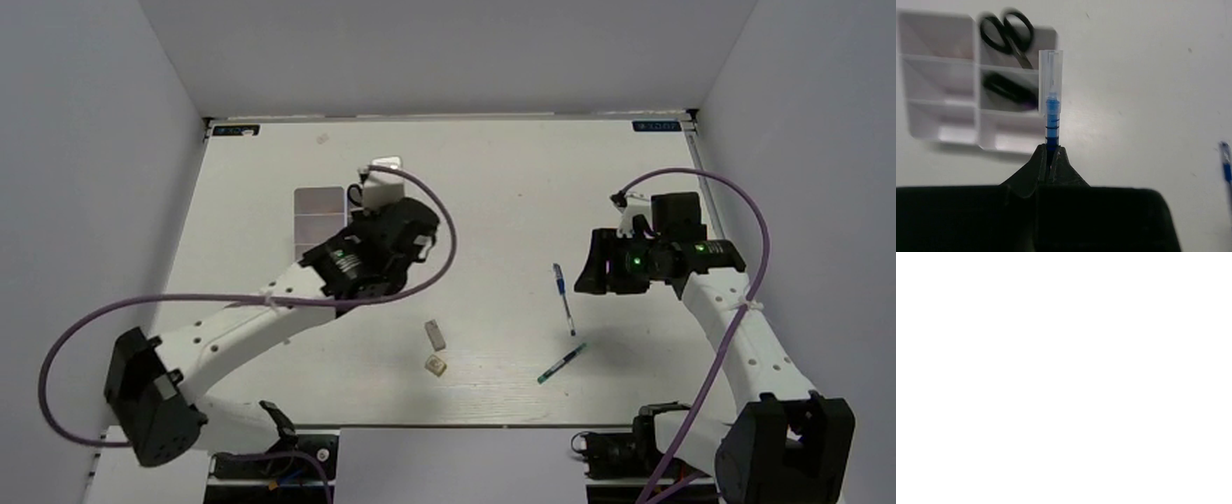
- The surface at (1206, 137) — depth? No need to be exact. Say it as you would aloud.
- fourteen inches
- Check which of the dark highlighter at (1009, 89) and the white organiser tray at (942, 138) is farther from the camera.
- the white organiser tray
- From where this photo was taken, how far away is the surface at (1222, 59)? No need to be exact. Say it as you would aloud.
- fifteen inches
